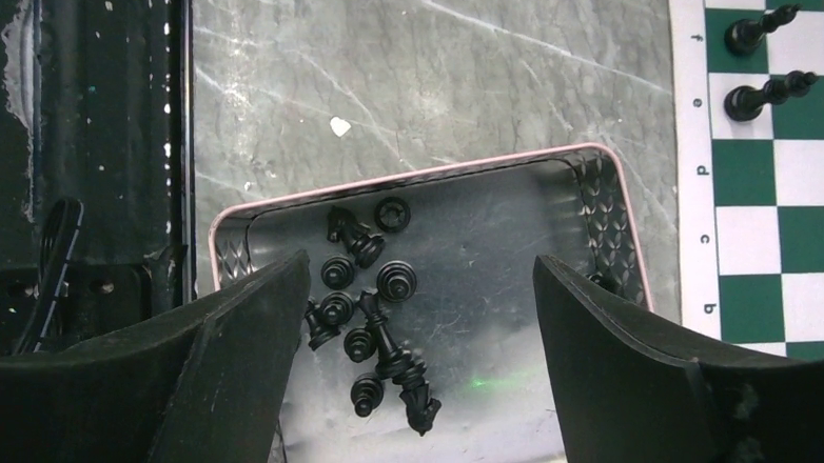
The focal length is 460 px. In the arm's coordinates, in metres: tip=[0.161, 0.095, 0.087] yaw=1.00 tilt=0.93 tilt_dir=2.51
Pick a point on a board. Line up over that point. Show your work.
Board: at (777, 172)
Going straight down, the gripper lands at: (411, 256)
Gap right in the picture ≈ 0.202 m
Gap up in the picture ≈ 0.046 m
Picture right, in the arm's axes = (cos(yaw), sin(yaw)) = (cos(1.00), sin(1.00)) = (0.540, 0.841)
Picture up, in the arm's axes = (-sin(yaw), cos(yaw)) = (-0.841, 0.540)
Move = gap right × picture right + gap up × picture up = 0.202 × (0.540, 0.841) + 0.046 × (-0.841, 0.540) = (0.070, 0.195) m
Target = tip + move = (0.161, 0.095) + (0.070, 0.195) = (0.231, 0.290) m
Distance to move = √(0.070² + 0.195²) = 0.207 m
Lined up already (within 0.02 m)? 0.207 ≥ 0.02, so no
